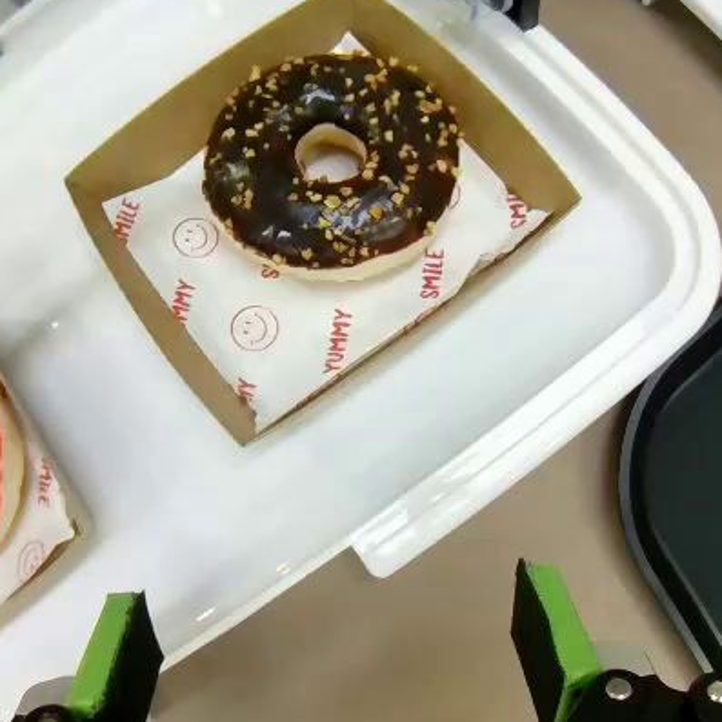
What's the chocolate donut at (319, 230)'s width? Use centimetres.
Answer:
About 8.8 cm.
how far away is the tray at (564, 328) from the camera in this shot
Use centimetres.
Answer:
About 22.1 cm.
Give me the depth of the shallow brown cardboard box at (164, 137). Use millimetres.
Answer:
About 244 mm.
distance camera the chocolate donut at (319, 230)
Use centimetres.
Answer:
About 21.2 cm.
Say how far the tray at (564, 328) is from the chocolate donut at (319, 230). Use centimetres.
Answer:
About 9.5 cm.
